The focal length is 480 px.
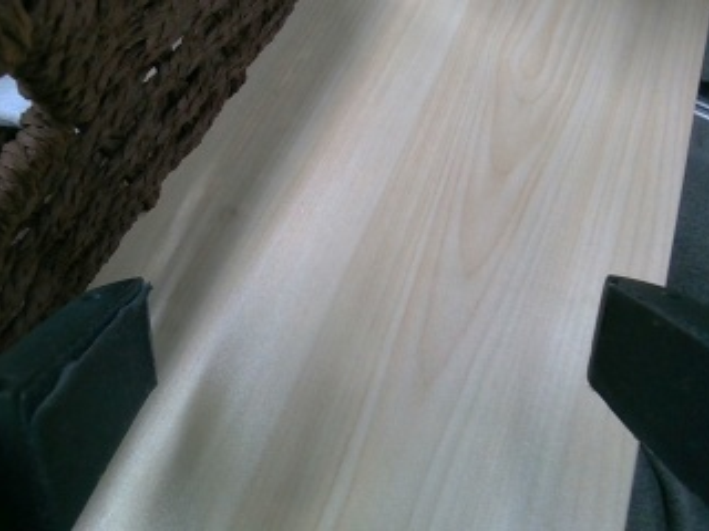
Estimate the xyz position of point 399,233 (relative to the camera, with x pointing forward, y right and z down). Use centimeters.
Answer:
(16.5, 1.5, -1.1)

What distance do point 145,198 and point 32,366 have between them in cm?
8.8

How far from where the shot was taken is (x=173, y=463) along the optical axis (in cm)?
12.6

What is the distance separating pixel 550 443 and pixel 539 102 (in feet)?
0.428

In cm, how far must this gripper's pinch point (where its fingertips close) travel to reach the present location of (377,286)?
4.3

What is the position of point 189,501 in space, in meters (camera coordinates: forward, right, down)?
(0.124, -0.044, 0.062)

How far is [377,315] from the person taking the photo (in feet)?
0.502

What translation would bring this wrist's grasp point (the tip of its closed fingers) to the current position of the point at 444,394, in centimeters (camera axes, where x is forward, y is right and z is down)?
(3.5, 2.5, 3.2)

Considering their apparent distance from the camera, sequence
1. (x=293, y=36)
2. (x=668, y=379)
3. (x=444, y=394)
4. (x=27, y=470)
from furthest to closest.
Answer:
(x=293, y=36) > (x=444, y=394) > (x=668, y=379) > (x=27, y=470)

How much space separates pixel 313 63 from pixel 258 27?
27 millimetres

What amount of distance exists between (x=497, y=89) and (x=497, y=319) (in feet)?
0.315

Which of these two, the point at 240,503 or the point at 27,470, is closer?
the point at 27,470

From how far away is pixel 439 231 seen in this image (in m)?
0.168

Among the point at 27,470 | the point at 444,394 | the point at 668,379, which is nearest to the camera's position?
the point at 27,470

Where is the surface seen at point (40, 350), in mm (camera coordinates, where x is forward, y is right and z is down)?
(62, -42, 11)

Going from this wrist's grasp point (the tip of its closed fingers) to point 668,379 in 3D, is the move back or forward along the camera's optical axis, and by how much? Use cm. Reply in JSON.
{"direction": "back", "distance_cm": 3.7}

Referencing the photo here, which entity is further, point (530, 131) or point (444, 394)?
point (530, 131)

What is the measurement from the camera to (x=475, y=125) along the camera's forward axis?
0.188m

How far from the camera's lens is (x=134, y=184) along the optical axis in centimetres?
13.0

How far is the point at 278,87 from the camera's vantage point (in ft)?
0.572

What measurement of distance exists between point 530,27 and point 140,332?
0.684 feet

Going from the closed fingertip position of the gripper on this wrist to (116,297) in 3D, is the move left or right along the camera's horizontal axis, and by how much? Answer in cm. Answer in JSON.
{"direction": "left", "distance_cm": 4.2}

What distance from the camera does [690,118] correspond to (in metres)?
0.212

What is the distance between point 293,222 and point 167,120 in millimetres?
49

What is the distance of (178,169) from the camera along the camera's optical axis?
155mm

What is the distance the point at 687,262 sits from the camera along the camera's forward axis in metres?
0.264

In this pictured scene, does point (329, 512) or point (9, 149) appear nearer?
point (9, 149)
